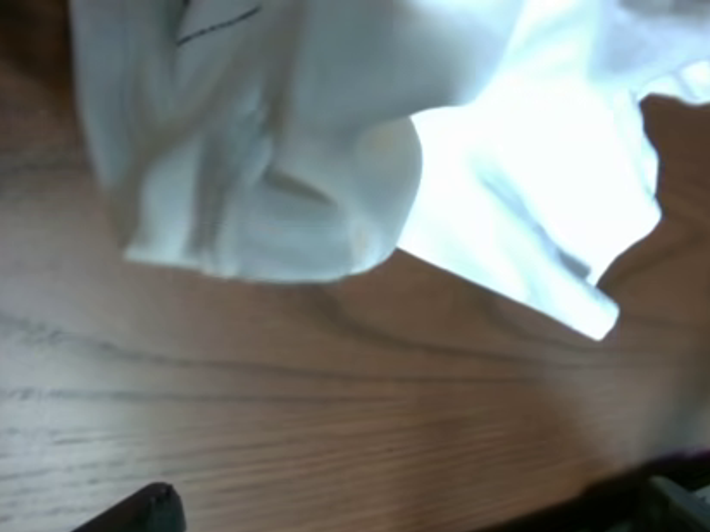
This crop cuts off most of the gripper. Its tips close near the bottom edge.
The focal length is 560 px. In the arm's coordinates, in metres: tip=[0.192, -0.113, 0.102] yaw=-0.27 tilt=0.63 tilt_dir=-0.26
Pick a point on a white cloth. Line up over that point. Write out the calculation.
White cloth: pixel (321, 129)
Where the gripper would land: (186, 288)
Gap right in the picture ~ 0.015 m
Gap up in the picture ~ 0.056 m
Picture right, in the arm's axes = (cos(yaw), sin(yaw)) = (cos(-0.27), sin(-0.27)) = (0.964, -0.267)
Picture up, in the arm's axes = (-sin(yaw), cos(yaw)) = (0.267, 0.964)
Move = gap right * picture right + gap up * picture up = 0.015 * (0.964, -0.267) + 0.056 * (0.267, 0.964) = (0.029, 0.050) m
Goal = tip + move = (0.192, -0.113) + (0.029, 0.050) = (0.221, -0.063) m
Distance to move = sqrt(0.029**2 + 0.050**2) = 0.058 m
Lined up before the move (within 0.02 m)? 0.058 >= 0.02, so no
